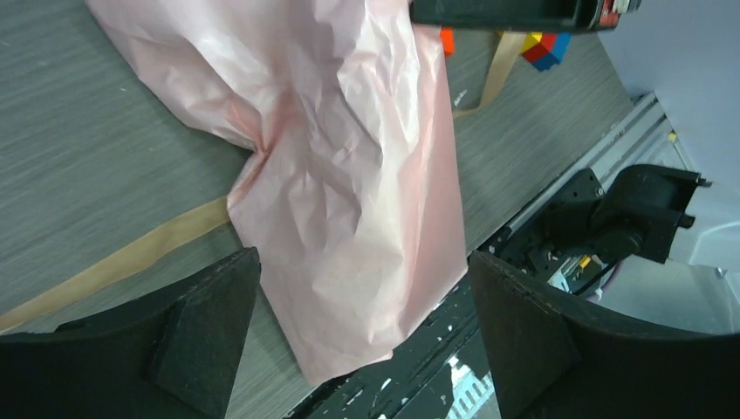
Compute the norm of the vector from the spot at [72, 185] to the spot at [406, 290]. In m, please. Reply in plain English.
The distance separating the spot at [72, 185] and the spot at [406, 290] is roughly 0.26 m.
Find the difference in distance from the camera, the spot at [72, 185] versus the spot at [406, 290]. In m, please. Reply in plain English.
The depth of the spot at [72, 185] exceeds that of the spot at [406, 290] by 0.04 m.
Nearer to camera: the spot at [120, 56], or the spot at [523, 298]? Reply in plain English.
Measured from the camera, the closer of the spot at [120, 56] and the spot at [523, 298] is the spot at [523, 298].
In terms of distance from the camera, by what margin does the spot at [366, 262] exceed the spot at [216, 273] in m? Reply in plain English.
In this image, the spot at [366, 262] is behind the spot at [216, 273] by roughly 0.12 m.
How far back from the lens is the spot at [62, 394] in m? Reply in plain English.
The range from the camera to the spot at [62, 394] is 0.06 m.
